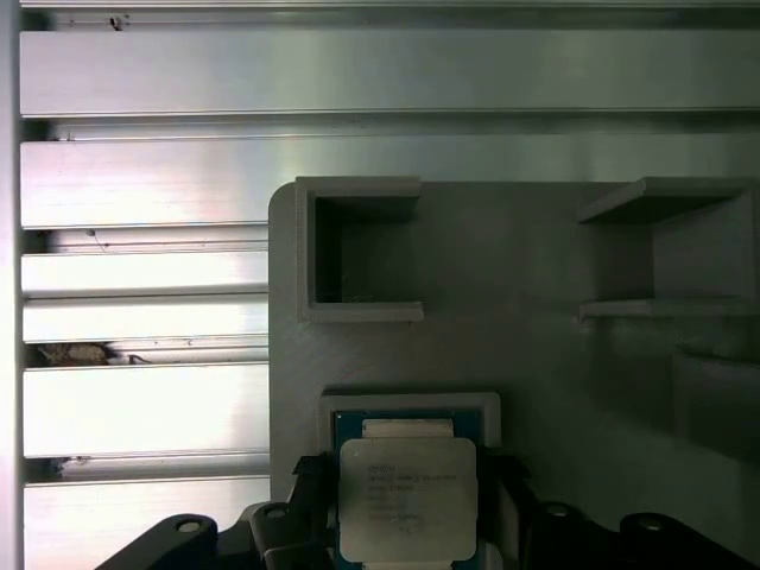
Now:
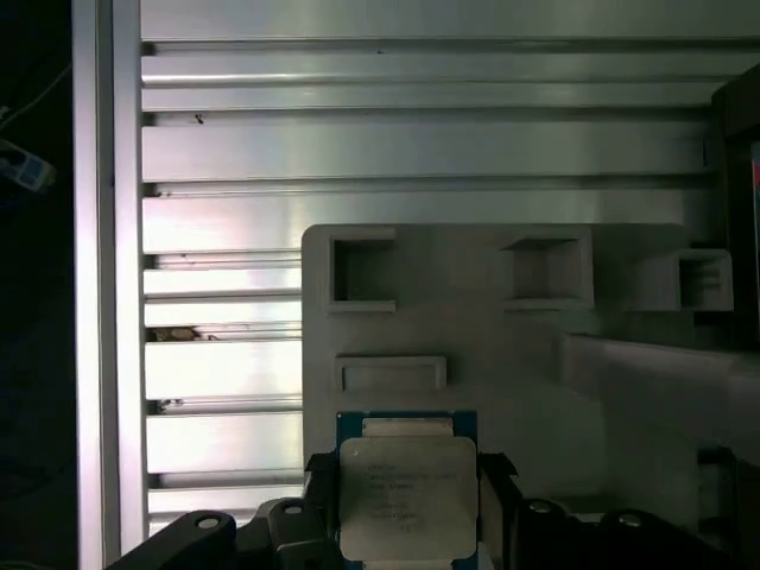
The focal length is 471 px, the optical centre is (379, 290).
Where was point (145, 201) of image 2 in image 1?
[26, 147]
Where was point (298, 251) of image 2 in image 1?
[266, 224]
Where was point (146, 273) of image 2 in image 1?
[26, 260]
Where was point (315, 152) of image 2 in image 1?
[293, 74]
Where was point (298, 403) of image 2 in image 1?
[264, 462]
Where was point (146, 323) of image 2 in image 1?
[27, 337]
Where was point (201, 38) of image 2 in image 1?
out of view
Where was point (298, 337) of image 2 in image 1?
[266, 360]
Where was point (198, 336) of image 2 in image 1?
[115, 357]
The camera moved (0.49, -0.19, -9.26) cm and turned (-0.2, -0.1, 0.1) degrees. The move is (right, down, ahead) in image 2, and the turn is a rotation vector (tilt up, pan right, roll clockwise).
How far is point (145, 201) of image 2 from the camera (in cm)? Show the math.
In image 1: (26, 147)
Lens distortion: small
Corrected for the turn = (26, 147) rotated by (0.2, 0.1, -0.1) degrees = (27, 146)
Shift in x = 27 - 145 = -118 px
Pixels from centre = 27 - 379 = -352 px
Depth = (focal length * move right - pixels from centre * move ahead) / shift = (471 * 0.49 - (-352) * (-9.26)) / (-118) = (230.79 - 3259.52) / (-118) = -3028.73 / (-118) = 25.7 cm
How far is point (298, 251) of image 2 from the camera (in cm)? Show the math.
In image 1: (266, 224)
Lens distortion: small
Corrected for the turn = (266, 224) rotated by (0.2, 0.1, -0.1) degrees = (267, 223)
Shift in x = 267 - 298 = -31 px
Pixels from centre = 267 - 379 = -112 px
Depth = (focal length * move right - pixels from centre * move ahead) / shift = (471 * 0.49 - (-112) * (-9.26)) / (-31) = (230.79 - 1037.12) / (-31) = -806.33 / (-31) = 26.0 cm
